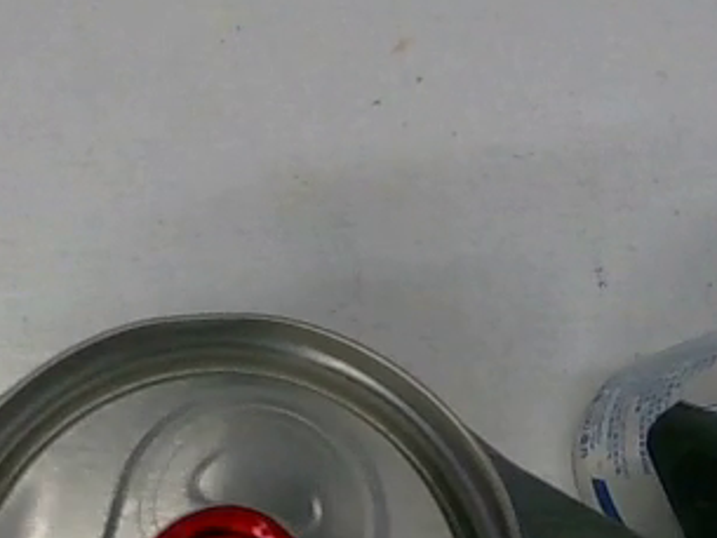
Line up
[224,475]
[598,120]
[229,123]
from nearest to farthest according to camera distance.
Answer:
[224,475] < [229,123] < [598,120]

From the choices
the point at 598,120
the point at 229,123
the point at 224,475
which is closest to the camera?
the point at 224,475

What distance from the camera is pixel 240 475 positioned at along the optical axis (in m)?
0.085

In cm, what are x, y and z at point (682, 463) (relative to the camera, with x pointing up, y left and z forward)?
(-3.5, -5.7, 16.8)

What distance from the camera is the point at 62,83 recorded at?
0.221m

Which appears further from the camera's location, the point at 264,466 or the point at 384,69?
the point at 384,69

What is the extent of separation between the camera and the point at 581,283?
0.781 feet

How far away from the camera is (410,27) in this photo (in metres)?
0.249

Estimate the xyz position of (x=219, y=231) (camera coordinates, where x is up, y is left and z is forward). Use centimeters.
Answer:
(0.9, 3.4, 22.0)

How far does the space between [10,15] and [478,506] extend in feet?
0.610

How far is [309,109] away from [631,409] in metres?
0.105

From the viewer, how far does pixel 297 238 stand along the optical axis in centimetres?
22.4

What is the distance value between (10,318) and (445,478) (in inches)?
5.54

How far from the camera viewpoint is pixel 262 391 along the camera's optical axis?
0.296 feet

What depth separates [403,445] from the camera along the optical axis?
92 mm

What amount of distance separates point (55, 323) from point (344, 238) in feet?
0.236

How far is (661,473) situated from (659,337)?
2.69 inches

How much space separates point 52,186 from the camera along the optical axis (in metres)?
0.213

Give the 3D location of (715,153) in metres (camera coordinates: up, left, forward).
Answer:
(0.031, -0.095, 0.259)

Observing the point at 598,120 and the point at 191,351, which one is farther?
the point at 598,120

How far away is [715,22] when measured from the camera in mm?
272

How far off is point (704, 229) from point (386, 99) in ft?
0.294

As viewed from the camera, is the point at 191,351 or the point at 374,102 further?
the point at 374,102
